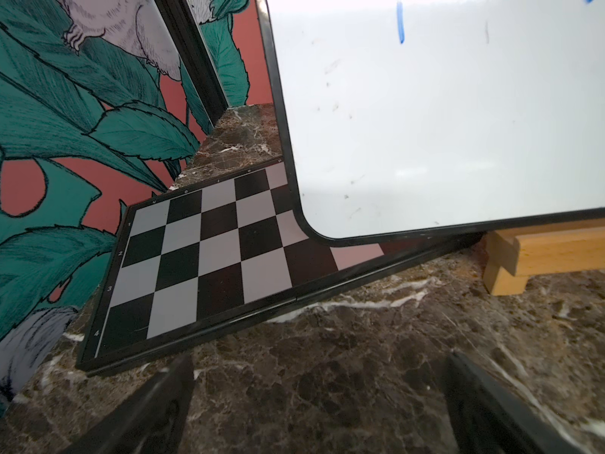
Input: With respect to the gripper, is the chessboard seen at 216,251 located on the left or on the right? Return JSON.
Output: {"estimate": "left"}
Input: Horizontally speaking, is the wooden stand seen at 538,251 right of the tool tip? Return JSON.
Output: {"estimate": true}
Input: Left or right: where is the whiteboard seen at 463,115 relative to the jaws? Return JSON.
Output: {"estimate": "right"}
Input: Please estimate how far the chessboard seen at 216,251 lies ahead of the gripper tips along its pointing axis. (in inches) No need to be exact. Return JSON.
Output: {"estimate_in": 4}
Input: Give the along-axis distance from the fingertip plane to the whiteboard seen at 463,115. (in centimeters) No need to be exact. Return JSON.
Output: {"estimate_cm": 7}
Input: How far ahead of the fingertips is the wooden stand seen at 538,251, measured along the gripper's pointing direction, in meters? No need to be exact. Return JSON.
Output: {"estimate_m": 0.04}
